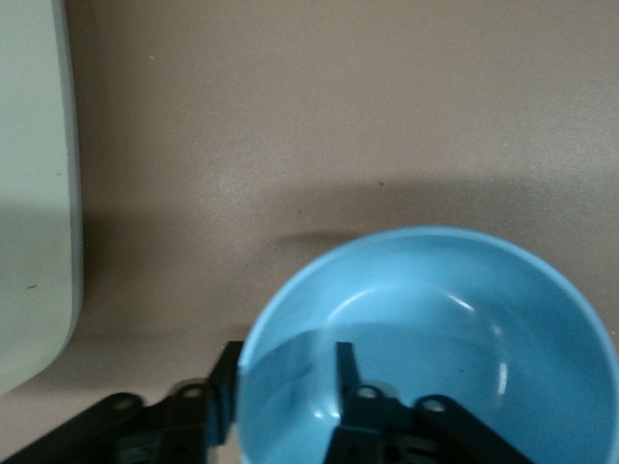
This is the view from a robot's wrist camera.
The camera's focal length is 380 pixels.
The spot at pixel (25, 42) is 4.1 cm above the table.
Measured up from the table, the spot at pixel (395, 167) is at 0.0 cm.
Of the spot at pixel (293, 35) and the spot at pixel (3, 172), the spot at pixel (293, 35) is lower.
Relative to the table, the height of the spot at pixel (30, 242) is 4.6 cm.
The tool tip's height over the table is 1.8 cm.
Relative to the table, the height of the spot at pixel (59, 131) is 2.8 cm.
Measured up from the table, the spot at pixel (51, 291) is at 3.5 cm.
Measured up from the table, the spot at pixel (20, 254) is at 5.0 cm.
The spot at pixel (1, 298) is 5.9 cm above the table.
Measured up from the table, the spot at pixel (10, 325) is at 5.4 cm.
